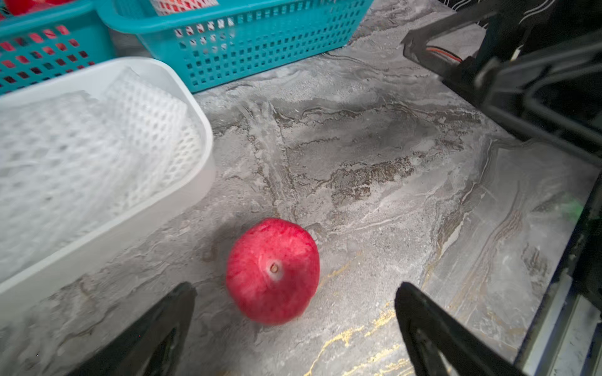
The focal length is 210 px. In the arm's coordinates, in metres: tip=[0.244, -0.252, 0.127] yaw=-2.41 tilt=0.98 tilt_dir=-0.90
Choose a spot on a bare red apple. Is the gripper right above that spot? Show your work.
Bare red apple: pixel (273, 270)
Where the gripper would land: (289, 298)
Error right in the picture ~ -0.011 m
Error up in the picture ~ 0.016 m
Picture right, in the arm's axes = (cos(yaw), sin(yaw)) = (cos(-2.41), sin(-2.41)) = (-0.744, -0.668)
Picture up, in the arm's axes = (-sin(yaw), cos(yaw)) = (0.668, -0.744)
Move = error right * picture right + error up * picture up = -0.011 * (-0.744, -0.668) + 0.016 * (0.668, -0.744) = (0.019, -0.005) m
Goal = tip + move = (0.244, -0.252) + (0.019, -0.005) = (0.263, -0.257) m
Distance to move = sqrt(0.019**2 + (-0.005)**2) = 0.01965 m
Lined up (within 0.02 m)? 0.01965 < 0.02, so yes
